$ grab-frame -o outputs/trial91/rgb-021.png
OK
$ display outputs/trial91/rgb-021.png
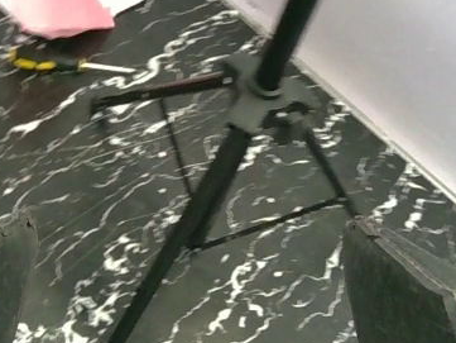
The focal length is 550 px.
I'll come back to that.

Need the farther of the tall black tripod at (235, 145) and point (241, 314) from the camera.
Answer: Point (241, 314)
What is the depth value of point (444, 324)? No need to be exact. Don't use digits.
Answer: Three inches
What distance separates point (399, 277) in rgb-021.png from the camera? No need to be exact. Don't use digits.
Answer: Four inches
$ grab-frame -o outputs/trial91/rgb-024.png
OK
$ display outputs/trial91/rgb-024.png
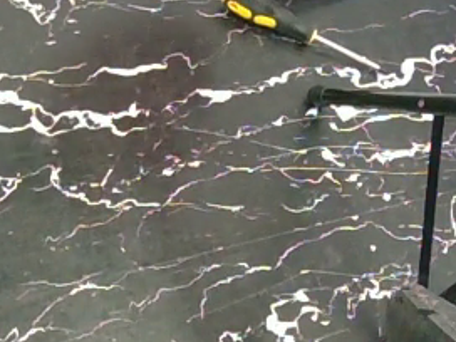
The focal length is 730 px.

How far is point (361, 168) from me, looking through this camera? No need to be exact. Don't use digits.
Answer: Twenty-three inches
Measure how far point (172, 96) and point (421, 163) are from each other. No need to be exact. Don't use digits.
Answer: Eight inches
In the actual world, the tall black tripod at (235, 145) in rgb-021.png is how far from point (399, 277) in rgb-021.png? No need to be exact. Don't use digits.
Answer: Ten inches
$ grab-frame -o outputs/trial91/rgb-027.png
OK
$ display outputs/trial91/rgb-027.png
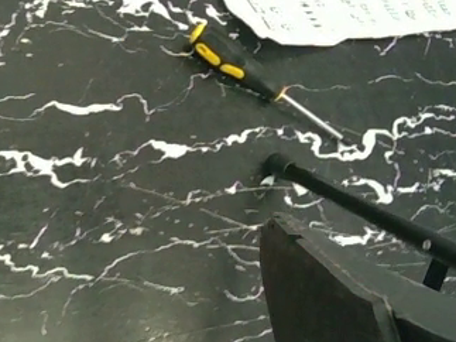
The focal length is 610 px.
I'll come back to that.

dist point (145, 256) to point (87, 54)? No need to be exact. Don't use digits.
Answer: Six inches
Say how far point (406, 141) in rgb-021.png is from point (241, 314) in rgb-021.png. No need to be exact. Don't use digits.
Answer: Thirteen inches
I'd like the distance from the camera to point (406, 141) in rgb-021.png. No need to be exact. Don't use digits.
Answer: Twenty-nine inches
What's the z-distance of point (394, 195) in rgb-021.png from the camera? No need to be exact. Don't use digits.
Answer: Twenty-seven inches
